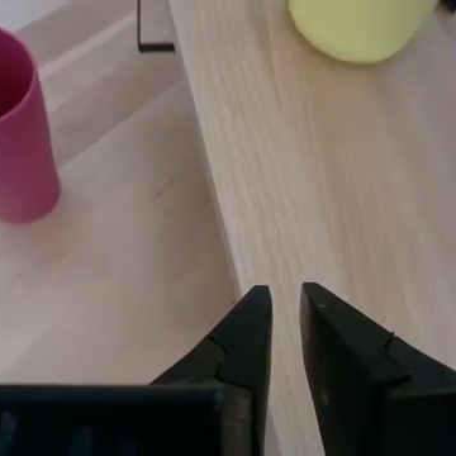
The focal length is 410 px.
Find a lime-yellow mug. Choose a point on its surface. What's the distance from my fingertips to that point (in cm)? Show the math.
Where the fingertips would meet: pixel (276, 304), depth ~ 11.0 cm
Lime-yellow mug: pixel (359, 31), depth ~ 23.2 cm
Ahead = object depth - fingertip depth = 23.2 - 11.0 = 12.2 cm
Right of the fingertips ~ 5.9 cm
Down from the fingertips ~ -13.4 cm
Distance = sqrt(ahead**2 + right**2 + down**2) = sqrt(12.2**2 + 5.9**2 + (-13.4)**2) = 19.1 cm
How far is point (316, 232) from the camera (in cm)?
20.7
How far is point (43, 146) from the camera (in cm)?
27.2
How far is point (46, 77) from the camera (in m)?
0.385
